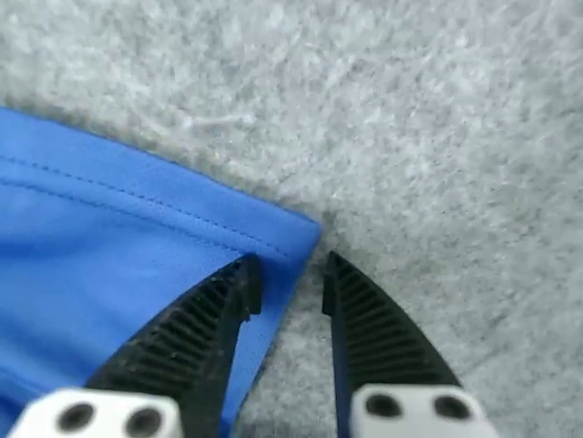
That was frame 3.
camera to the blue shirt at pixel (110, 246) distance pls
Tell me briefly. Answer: Roughly 13.0 cm from the viewpoint.
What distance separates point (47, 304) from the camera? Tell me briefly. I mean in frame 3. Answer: Close to 14.1 cm.
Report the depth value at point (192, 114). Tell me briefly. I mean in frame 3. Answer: Roughly 11.2 cm.
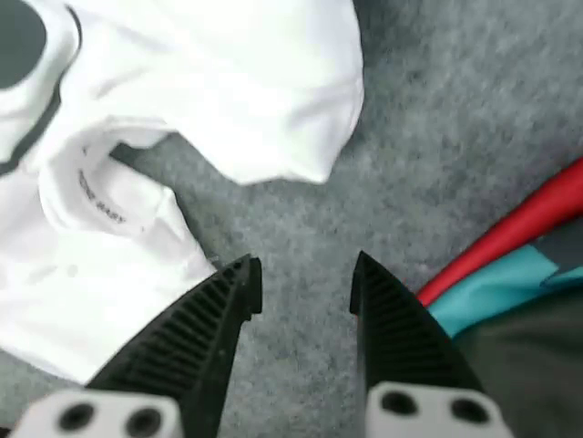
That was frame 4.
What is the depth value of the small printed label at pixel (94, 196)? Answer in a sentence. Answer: The camera is 17.8 cm from the small printed label at pixel (94, 196).
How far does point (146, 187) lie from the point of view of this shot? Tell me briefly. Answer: Depth: 17.8 cm.
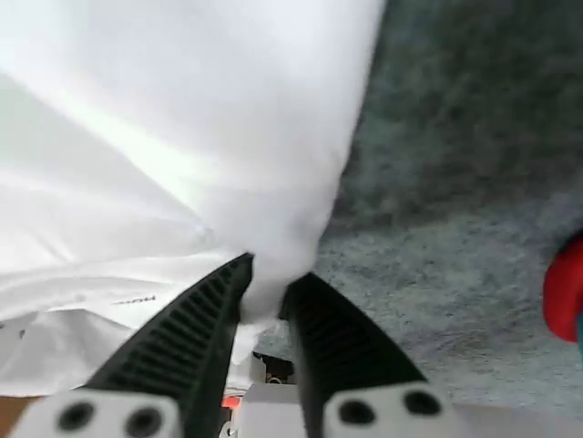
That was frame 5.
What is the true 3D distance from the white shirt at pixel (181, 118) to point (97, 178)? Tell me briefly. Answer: Estimated: 3.3 cm.
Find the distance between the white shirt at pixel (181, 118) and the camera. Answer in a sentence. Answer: I'd estimate 8.4 cm.
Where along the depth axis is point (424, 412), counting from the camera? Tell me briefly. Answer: Maybe 7.5 cm.
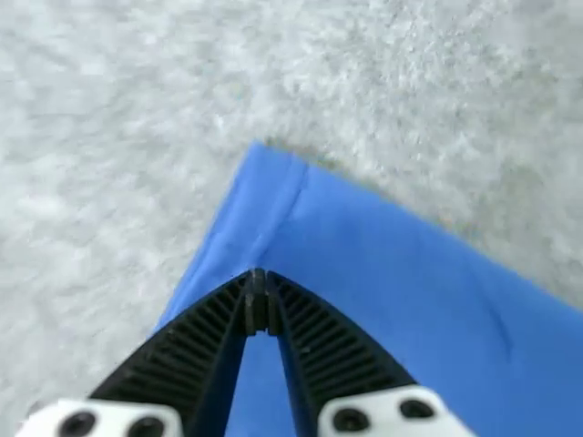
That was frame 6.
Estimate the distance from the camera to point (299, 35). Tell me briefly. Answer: Depth: 14.6 cm.
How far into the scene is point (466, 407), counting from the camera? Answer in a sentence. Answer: It's roughly 15.7 cm from the lens.
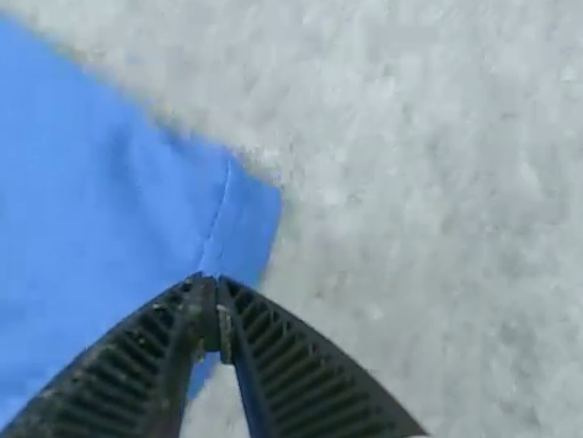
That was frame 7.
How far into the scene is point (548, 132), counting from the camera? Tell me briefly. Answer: Estimated at 20.8 cm.
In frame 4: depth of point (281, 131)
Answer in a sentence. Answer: Its depth is about 14.8 cm.
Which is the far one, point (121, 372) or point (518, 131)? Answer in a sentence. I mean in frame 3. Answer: Point (518, 131) is further.
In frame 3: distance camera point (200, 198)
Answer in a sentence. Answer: Its depth is about 12.1 cm.
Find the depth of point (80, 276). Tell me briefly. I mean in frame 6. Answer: Around 16.3 cm.
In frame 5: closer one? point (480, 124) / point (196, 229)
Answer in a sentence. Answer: Point (480, 124) is closer to the camera.
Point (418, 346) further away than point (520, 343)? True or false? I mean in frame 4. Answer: false
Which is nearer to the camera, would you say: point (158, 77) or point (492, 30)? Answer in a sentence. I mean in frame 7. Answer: Point (158, 77) sits closer.
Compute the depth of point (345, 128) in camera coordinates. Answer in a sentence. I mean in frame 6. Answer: The depth is 15.2 cm.
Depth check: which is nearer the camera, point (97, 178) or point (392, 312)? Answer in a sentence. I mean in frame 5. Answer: Point (97, 178) is nearer.
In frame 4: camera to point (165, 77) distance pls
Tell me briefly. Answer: Looks like 15.5 cm.
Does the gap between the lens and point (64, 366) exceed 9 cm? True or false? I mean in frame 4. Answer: true
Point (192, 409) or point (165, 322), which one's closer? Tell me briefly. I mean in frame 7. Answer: Point (165, 322), I think.
